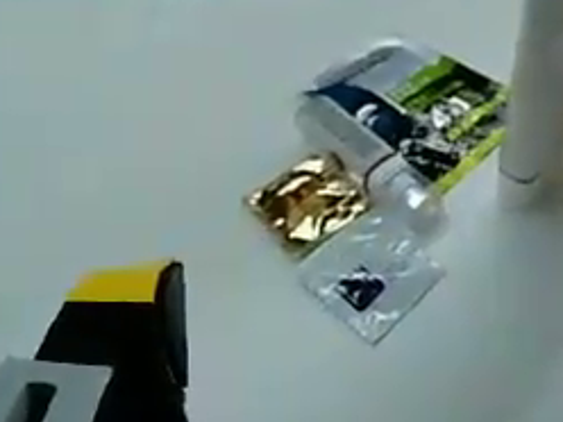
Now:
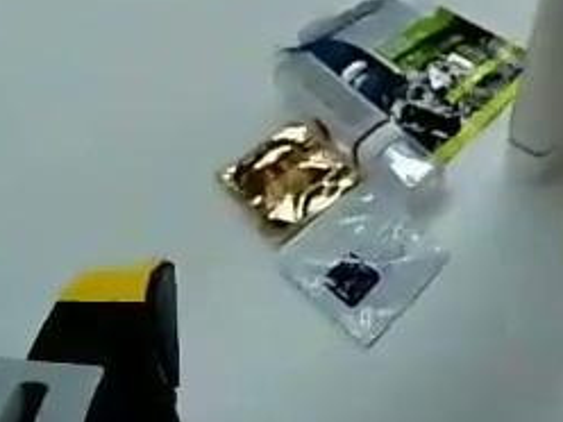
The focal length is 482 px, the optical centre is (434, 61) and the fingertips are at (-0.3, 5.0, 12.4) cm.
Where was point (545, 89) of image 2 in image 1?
[526, 126]
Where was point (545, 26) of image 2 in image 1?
[523, 71]
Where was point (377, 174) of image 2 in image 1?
[385, 200]
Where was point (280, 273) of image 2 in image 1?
[298, 283]
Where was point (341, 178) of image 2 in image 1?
[354, 203]
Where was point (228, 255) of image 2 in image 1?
[252, 267]
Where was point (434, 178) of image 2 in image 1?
[434, 204]
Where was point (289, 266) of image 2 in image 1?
[306, 277]
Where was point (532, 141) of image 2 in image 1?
[518, 170]
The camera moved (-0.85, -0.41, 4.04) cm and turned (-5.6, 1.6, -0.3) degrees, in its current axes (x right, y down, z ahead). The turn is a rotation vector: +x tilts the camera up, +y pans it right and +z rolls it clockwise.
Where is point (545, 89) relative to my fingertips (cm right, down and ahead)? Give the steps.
Match in image 1: (526, 126)
Lens distortion: small
With the camera's turn undone = (526, 126) rotated by (5.6, -1.6, 0.3) degrees = (511, 79)
Parallax in x = 511 - 545 = -34 px
Pixels from centre = 511 - 434 = 77 px
Depth = (focal length * move right - pixels from centre * move ahead) / parallax = (482 * (-0.85) - 77 * 4.04) / (-34) = (-409.7 - 311.08) / (-34) = -720.78 / (-34) = 21.2 cm
Right of the camera = (x - centre x) * depth / focal length = (545 - 434) * 21.2 / 482 = 4.9 cm
Down from the camera = (y - centre y) * depth / focal length = (89 - 61) * 21.2 / 482 = 1.2 cm
From the fingertips = (right, down, depth) - fingertips = (4.9, 1.2, 21.2) - (-0.3, 5.0, 12.4) = (5.2, -3.8, 8.8) cm
If I closed now, would that point be between the fingertips? no
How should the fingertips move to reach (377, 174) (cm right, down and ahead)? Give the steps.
Match in image 1: (385, 200)
Lens distortion: too large to triangulate
Depth by eye: about 25.0 cm
Right of the camera = (x - centre x) * depth / focal length = (377 - 434) * 25.0 / 482 = -3.0 cm
Down from the camera = (y - centre y) * depth / focal length = (174 - 61) * 25.0 / 482 = 5.9 cm
From the fingertips = (right, down, depth) - fingertips = (-3.0, 5.9, 25.0) - (-0.3, 5.0, 12.4) = (-2.7, 0.9, 12.6) cm
If I closed now, would that point be between the fingertips? no
